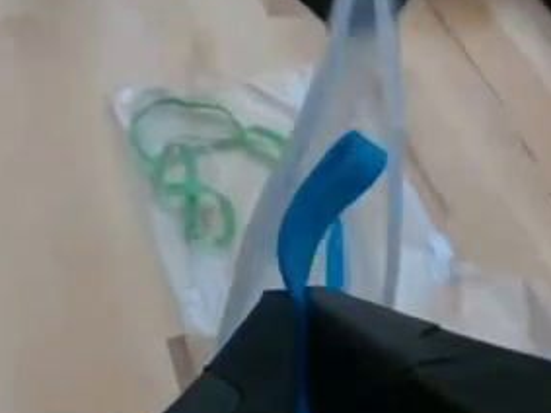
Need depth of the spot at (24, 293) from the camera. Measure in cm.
About 29.4 centimeters.

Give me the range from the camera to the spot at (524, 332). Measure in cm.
About 33.7 centimeters.

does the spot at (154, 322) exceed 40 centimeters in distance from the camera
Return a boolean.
False

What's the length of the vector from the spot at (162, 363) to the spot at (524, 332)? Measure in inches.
About 7.4 inches.

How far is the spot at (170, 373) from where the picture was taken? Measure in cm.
About 28.8 centimeters.

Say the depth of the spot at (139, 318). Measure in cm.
About 29.9 centimeters.

